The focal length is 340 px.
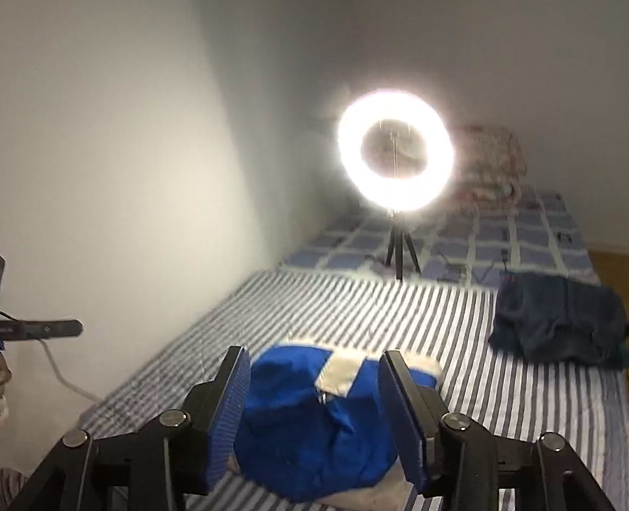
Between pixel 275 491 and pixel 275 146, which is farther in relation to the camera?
pixel 275 146

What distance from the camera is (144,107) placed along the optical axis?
0.651 metres

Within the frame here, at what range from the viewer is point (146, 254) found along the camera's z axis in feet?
2.353

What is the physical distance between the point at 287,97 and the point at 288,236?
491mm

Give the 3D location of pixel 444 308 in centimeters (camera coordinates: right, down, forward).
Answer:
(29.0, 11.9, 71.4)

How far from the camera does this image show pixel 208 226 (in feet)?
2.859

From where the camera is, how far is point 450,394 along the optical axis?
1.605 ft

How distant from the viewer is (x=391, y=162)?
0.797 m

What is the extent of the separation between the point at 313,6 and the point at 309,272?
109.5 cm

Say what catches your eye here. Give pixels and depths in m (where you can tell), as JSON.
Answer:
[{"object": "ring light", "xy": [394, 153]}, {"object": "checked blanket", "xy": [516, 236], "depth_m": 0.997}, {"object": "blue garment", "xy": [323, 434], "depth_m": 0.411}, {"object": "striped bed", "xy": [499, 379], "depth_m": 0.494}]

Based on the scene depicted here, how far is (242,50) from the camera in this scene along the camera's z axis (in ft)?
2.862

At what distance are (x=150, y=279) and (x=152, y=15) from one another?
2.130 ft

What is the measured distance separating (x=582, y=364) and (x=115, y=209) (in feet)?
3.229

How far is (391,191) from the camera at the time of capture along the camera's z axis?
0.813m

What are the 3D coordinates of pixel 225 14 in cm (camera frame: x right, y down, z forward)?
(-25.3, -70.8, 78.4)

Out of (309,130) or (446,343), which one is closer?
(446,343)

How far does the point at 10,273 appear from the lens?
0.439m

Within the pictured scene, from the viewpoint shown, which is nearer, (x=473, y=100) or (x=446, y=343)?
(x=446, y=343)
